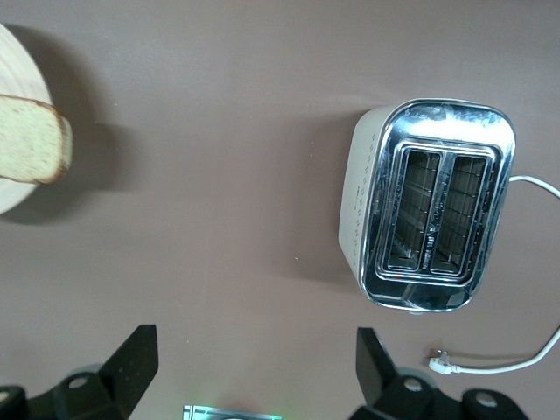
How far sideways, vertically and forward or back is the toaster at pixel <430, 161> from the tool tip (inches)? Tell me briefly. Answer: That's 7.3 inches to the right, 3.6 inches up and 9.3 inches forward.
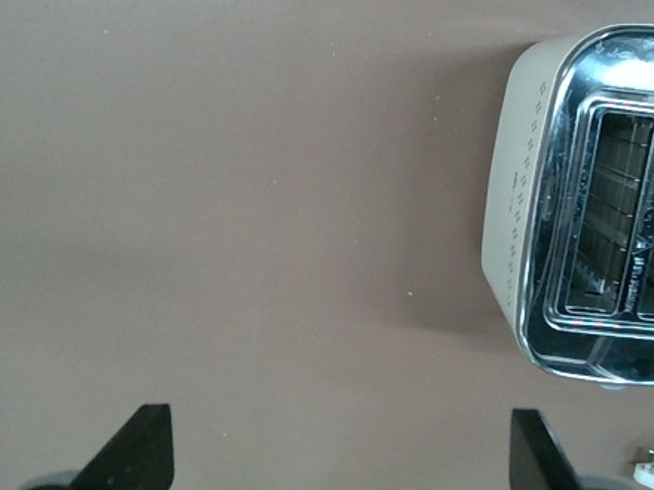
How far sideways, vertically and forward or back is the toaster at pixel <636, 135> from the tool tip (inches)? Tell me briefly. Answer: That's 7.4 inches to the right, 3.3 inches up and 9.5 inches forward.
